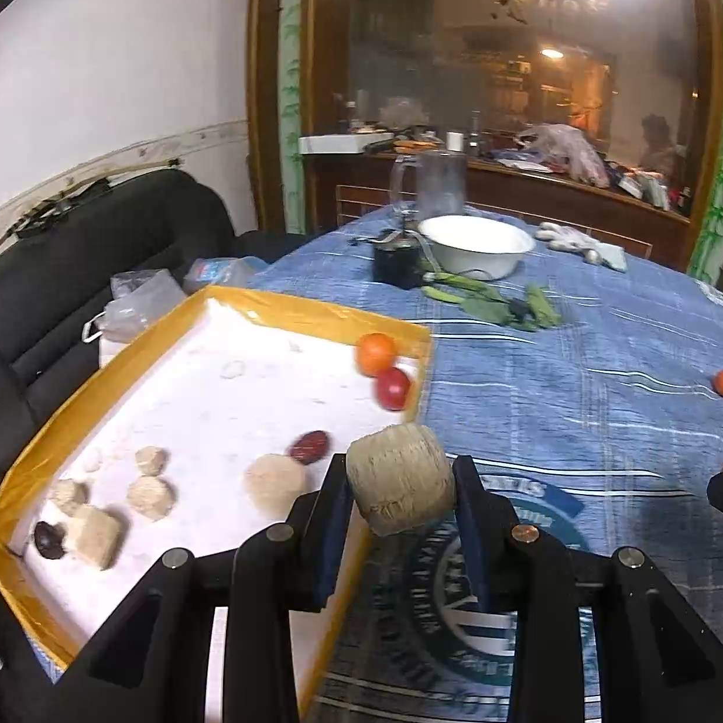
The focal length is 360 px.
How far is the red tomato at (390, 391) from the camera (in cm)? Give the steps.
Real size ≈ 3.0 cm
Opposite edges: (385, 408), (397, 369)
Size in the image = √((397 - 385)² + (408 - 369)²) = 41 px
Distance = focal length × real size / size in the image = 360 × 3.0 / 41 = 26.3 cm
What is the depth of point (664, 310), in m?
0.427
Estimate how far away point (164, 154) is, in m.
0.899
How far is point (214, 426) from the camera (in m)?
0.236
